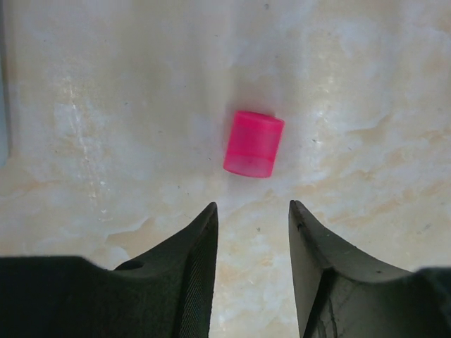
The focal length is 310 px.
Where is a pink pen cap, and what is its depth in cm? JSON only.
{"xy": [256, 134], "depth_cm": 15.1}
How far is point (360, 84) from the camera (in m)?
0.162
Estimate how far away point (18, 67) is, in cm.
13.3
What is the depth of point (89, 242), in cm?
17.5
